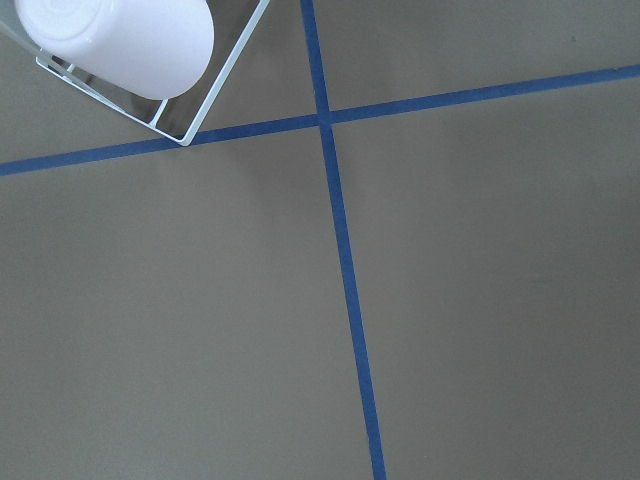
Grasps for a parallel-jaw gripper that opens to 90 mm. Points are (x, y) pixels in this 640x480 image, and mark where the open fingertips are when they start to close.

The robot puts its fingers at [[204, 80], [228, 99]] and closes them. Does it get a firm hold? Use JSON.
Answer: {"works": true}

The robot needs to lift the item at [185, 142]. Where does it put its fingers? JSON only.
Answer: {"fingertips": [[203, 79], [231, 97]]}

